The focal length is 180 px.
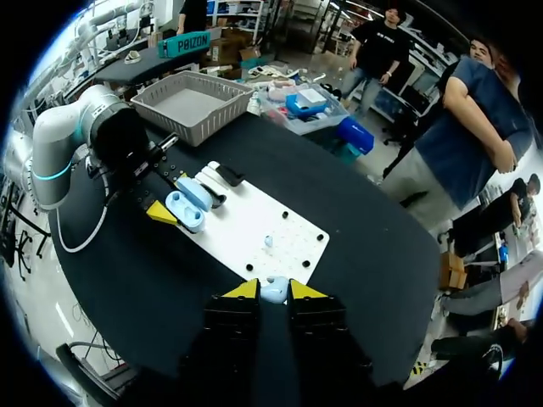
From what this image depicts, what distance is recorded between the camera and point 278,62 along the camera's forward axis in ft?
8.580

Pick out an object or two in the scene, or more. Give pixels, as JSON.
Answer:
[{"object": "light blue earbud", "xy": [274, 294]}]

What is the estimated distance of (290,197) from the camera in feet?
1.239

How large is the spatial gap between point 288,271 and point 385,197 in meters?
0.358

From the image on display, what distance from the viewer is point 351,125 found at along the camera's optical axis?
3.788 ft

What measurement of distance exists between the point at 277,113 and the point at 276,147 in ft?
0.899

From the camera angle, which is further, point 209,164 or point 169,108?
point 169,108

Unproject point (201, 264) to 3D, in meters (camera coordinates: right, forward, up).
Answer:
(-0.129, 0.285, -0.090)

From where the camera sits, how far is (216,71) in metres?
1.265

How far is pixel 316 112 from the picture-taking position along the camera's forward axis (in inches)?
27.32

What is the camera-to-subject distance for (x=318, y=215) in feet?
1.221

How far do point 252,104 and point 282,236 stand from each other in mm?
751

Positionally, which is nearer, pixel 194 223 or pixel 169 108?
pixel 194 223

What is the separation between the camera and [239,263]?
11.50 inches

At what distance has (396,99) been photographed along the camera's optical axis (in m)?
1.876

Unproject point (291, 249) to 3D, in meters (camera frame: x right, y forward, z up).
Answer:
(0.029, 0.319, -0.067)

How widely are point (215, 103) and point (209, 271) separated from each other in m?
0.504

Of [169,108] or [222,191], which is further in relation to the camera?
[169,108]
